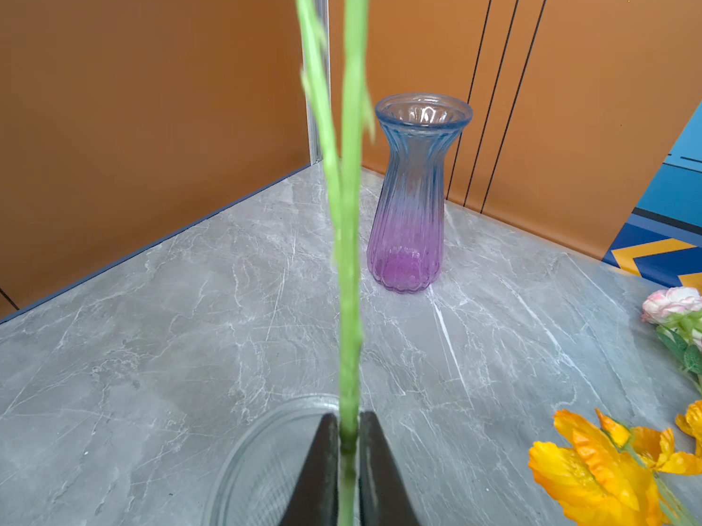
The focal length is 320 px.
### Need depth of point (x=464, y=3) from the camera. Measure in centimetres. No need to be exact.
The camera is 47 cm from point (x=464, y=3).

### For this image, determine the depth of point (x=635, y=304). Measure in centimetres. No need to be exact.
44 cm from the camera.

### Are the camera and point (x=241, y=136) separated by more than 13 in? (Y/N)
Y

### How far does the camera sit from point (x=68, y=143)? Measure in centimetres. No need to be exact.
Somewhere near 43 cm.

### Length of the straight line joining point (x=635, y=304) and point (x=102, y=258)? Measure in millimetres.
Approximately 806 mm.

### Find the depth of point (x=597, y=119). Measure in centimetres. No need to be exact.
44 cm, roughly.

